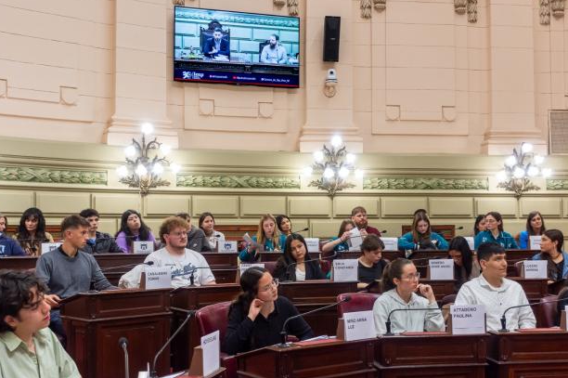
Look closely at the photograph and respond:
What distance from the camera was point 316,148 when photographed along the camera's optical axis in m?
12.4

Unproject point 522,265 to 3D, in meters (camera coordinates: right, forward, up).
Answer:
(2.49, 7.17, -0.79)

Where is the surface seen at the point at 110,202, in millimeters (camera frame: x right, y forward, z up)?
(-2835, 11385, -229)

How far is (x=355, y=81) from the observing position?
12.9 meters

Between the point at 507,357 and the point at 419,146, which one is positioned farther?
the point at 419,146

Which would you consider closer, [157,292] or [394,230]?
[157,292]

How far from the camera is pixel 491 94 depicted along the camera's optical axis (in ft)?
43.3

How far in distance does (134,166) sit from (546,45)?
8287 mm

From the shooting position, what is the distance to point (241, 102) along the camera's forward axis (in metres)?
12.5

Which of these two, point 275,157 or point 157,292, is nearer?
point 157,292

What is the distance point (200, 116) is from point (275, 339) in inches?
321

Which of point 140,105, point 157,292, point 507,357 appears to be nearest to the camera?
point 507,357

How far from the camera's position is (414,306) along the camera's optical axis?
4.93 m

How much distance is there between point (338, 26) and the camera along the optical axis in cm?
1233

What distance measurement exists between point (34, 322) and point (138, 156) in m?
8.59

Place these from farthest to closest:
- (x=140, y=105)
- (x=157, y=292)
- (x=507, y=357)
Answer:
(x=140, y=105) > (x=157, y=292) > (x=507, y=357)

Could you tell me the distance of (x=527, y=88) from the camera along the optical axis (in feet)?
43.4

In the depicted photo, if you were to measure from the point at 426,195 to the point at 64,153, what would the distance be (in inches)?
257

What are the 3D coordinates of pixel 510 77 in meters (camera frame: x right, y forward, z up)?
(4.35, 13.22, 2.13)

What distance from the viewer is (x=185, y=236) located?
21.2 ft

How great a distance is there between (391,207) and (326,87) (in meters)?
2.53

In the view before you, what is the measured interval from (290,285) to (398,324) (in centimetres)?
198

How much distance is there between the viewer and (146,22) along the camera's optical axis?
1179 centimetres
